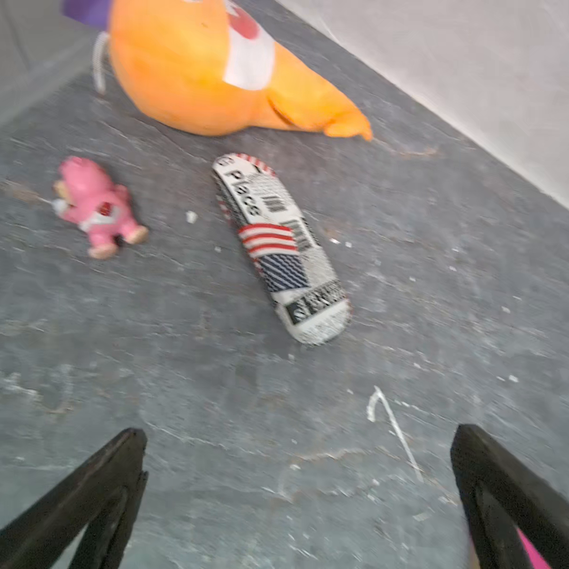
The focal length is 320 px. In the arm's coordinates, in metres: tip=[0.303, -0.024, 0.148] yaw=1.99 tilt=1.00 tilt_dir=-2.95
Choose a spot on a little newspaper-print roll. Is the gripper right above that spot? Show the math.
Little newspaper-print roll: at (279, 246)
Where the gripper would land: (231, 453)
Offset right in the picture ≈ 0.017 m
Offset up in the picture ≈ 0.126 m
Picture right, in the arm's axes = (cos(yaw), sin(yaw)) = (cos(1.99), sin(1.99)) = (-0.407, 0.913)
Picture up, in the arm's axes = (-sin(yaw), cos(yaw)) = (-0.913, -0.407)
Move = offset right * picture right + offset up * picture up = 0.017 * (-0.407, 0.913) + 0.126 * (-0.913, -0.407) = (-0.122, -0.036) m
Goal = tip + move = (0.303, -0.024) + (-0.122, -0.036) = (0.181, -0.060) m
Length of the move = sqrt((-0.122)^2 + (-0.036)^2) = 0.127 m
Lined up (within 0.02 m)? 0.127 >= 0.02, so no
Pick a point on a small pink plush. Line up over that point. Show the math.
Small pink plush: at (98, 209)
Where the gripper would land: (231, 453)
Offset right in the picture ≈ -0.103 m
Offset up in the picture ≈ 0.129 m
Picture right, in the arm's axes = (cos(yaw), sin(yaw)) = (cos(1.99), sin(1.99)) = (-0.407, 0.913)
Picture up, in the arm's axes = (-sin(yaw), cos(yaw)) = (-0.913, -0.407)
Move = offset right * picture right + offset up * picture up = -0.103 * (-0.407, 0.913) + 0.129 * (-0.913, -0.407) = (-0.076, -0.147) m
Goal = tip + move = (0.303, -0.024) + (-0.076, -0.147) = (0.227, -0.171) m
Length of the move = sqrt((-0.076)^2 + (-0.147)^2) = 0.165 m
Lined up to begin with (within 0.02 m)? 0.165 >= 0.02, so no
